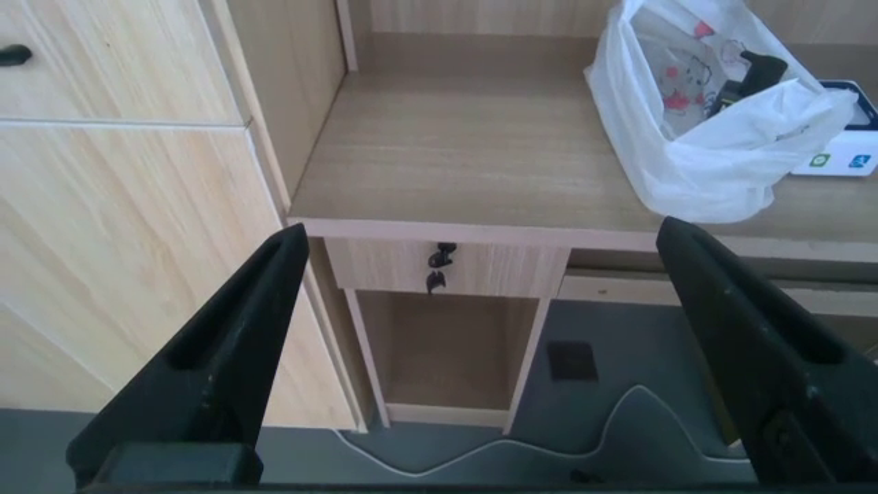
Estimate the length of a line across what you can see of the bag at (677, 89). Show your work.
Actual size: about 24.4 cm
Edges: (606, 30), (781, 176)
Apparent size = sqrt((781 - 606)^2 + (176 - 30)^2) = 228 px
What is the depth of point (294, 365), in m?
0.660
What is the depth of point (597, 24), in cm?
67.0
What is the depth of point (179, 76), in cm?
33.5
